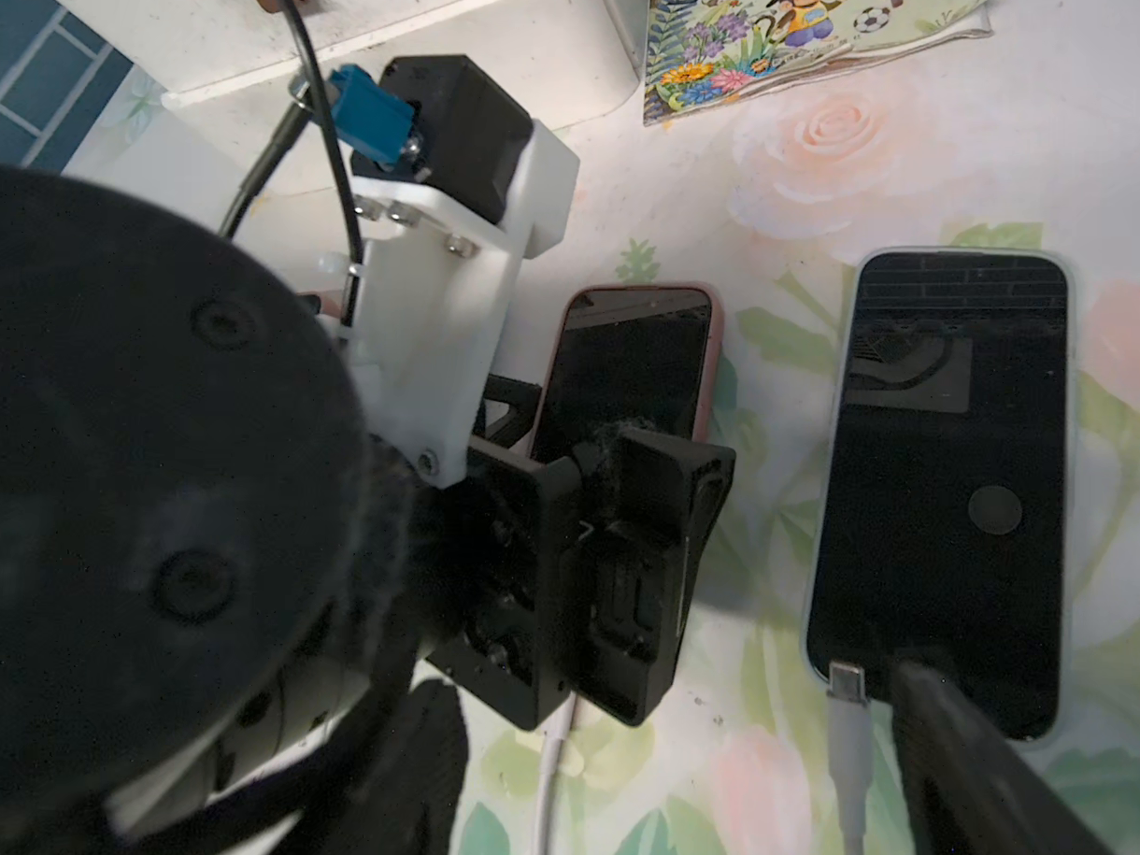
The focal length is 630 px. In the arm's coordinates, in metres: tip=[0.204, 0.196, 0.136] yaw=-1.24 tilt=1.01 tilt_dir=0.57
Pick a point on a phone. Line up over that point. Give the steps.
Phone: pixel (943, 511)
Where the gripper would land: (807, 706)
Offset right in the picture: about 0.049 m
Offset up in the picture: about 0.052 m
Picture right, in the arm's axes = (cos(yaw), sin(yaw)) = (cos(-1.24), sin(-1.24)) = (0.325, -0.946)
Picture up, in the arm's axes = (-sin(yaw), cos(yaw)) = (0.946, 0.325)
Move = offset right * picture right + offset up * picture up = 0.049 * (0.325, -0.946) + 0.052 * (0.946, 0.325) = (0.065, -0.029) m
New position = tip + move = (0.204, 0.196) + (0.065, -0.029) = (0.269, 0.167) m
Length of the move = sqrt(0.065^2 + (-0.029)^2) = 0.071 m
Lined up before moving (within 0.02 m)? 0.071 >= 0.02, so no
